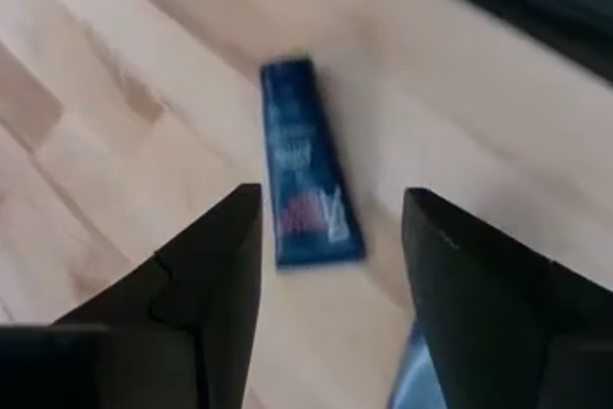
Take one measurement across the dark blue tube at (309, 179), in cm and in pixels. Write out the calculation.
Actual size ~ 10.0 cm
Endpoints: (294, 59), (321, 265)
Size in pixels = sqrt((321 - 294)**2 + (265 - 59)**2) = 208 px
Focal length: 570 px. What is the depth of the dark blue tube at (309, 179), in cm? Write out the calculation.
Depth = focal length * actual size / size in pixels = 570 * 10.0 / 208 = 27.4 cm
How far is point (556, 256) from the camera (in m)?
0.237
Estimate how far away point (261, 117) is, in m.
0.305
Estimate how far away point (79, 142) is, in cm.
35.3
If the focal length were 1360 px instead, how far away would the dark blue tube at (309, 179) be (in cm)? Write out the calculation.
Depth = focal length * actual size / size in pixels = 1360 * 10.0 / 208 = 65.4 cm
